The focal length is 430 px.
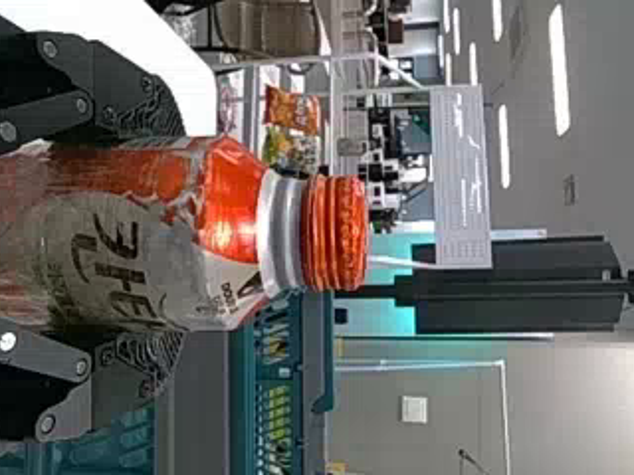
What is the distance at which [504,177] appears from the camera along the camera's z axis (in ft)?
19.150

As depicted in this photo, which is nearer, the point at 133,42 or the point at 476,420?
the point at 133,42

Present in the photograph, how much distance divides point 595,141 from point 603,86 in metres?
0.427

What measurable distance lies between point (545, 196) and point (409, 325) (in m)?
2.963

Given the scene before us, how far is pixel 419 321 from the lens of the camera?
1.561 meters

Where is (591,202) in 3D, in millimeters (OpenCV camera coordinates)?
(2258, -286, 3386)

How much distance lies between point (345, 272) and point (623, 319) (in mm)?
3436

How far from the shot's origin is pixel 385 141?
816.3 cm

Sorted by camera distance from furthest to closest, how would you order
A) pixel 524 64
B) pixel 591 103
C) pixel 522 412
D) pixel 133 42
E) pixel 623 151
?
pixel 524 64 → pixel 591 103 → pixel 623 151 → pixel 522 412 → pixel 133 42

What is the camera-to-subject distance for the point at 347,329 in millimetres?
2306

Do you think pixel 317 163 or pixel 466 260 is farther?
pixel 317 163

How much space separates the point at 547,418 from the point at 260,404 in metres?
2.001

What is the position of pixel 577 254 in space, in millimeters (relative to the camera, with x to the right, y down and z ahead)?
(930, 60, 1473)

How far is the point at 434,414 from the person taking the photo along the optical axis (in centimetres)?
214.4

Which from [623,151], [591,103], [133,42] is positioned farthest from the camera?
[591,103]

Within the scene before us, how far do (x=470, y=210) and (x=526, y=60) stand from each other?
14.803ft

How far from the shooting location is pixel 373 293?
59.55 inches

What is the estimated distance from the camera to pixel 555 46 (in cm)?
398.1

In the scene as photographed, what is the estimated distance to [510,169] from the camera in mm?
5597

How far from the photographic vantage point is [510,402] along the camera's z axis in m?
2.059

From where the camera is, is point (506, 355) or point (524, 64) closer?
point (506, 355)

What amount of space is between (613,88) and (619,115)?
0.246 m

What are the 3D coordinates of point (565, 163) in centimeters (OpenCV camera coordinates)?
(234.0, -70.0, 388.7)
